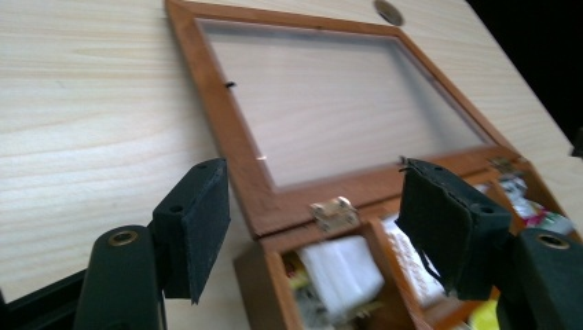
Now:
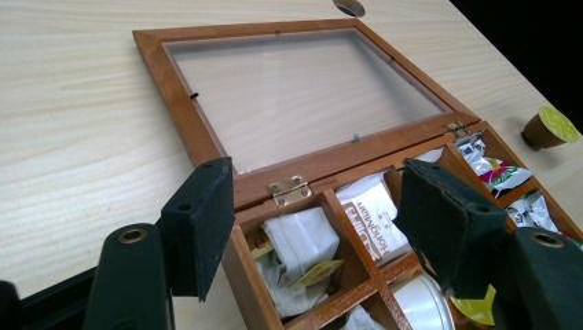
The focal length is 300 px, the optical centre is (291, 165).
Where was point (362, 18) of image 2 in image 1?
[402, 28]
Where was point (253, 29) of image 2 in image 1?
[294, 20]
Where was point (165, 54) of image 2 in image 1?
[198, 31]
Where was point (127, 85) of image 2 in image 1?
[150, 60]
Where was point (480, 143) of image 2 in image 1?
[522, 183]
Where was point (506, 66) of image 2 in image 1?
[534, 102]
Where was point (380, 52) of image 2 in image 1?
[421, 68]
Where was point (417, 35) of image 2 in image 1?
[452, 55]
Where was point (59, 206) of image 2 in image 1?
[55, 194]
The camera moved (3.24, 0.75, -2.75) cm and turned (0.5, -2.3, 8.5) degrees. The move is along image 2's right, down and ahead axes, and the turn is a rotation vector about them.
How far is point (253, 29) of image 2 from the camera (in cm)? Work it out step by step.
Match in image 1: (294, 20)
Lens distortion: small
With the camera's turn undone = (294, 20) rotated by (-0.5, 2.3, -8.5) degrees = (285, 23)
Shift in x = 285 - 253 = 32 px
Pixels from centre = 285 - 291 = -6 px
Depth = (focal length * move right - pixels from centre * move ahead) / shift = (300 * 3.24 - (-6) * (-2.75)) / 32 = (972 - 16.5) / 32 = 955.5 / 32 = 29.9 cm
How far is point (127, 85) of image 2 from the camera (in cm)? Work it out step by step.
Match in image 1: (150, 60)
Lens distortion: small
With the camera's turn undone = (150, 60) rotated by (-0.5, 2.3, -8.5) degrees = (151, 85)
Shift in x = 151 - 127 = 24 px
Pixels from centre = 151 - 291 = -140 px
Depth = (focal length * move right - pixels from centre * move ahead) / shift = (300 * 3.24 - (-140) * (-2.75)) / 24 = (972 - 385) / 24 = 587 / 24 = 24.5 cm
